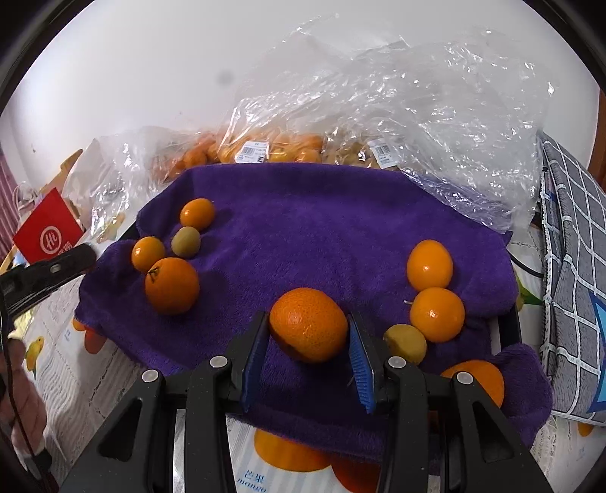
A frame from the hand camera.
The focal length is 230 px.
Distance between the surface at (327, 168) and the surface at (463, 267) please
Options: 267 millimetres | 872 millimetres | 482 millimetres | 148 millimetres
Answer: 148 millimetres
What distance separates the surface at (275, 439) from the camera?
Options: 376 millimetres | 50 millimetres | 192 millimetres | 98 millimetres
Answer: 98 millimetres
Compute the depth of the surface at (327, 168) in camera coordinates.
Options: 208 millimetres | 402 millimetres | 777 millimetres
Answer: 208 millimetres
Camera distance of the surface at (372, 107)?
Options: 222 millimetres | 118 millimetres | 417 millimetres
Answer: 222 millimetres
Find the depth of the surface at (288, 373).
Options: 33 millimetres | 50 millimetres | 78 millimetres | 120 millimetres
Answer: 120 millimetres
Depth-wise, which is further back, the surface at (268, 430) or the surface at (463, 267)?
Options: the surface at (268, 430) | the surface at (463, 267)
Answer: the surface at (463, 267)
